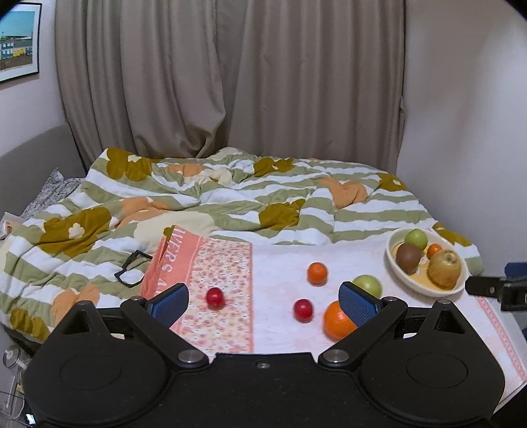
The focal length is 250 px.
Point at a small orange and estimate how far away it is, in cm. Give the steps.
Pixel: (317, 272)
Endpoints: (317, 262), (317, 284)
Size in pixels = 284 - 262 = 22 px
True size ≈ 3.8 cm
Depth = focal length · true size / size in pixels = 250 · 3.8 / 22 = 43.2 cm
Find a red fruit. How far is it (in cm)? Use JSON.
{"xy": [302, 308], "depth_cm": 34.7}
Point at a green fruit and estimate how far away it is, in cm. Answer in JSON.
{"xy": [368, 282], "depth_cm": 35.3}
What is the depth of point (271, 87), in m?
1.27
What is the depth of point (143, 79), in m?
1.07
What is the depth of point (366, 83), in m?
1.23
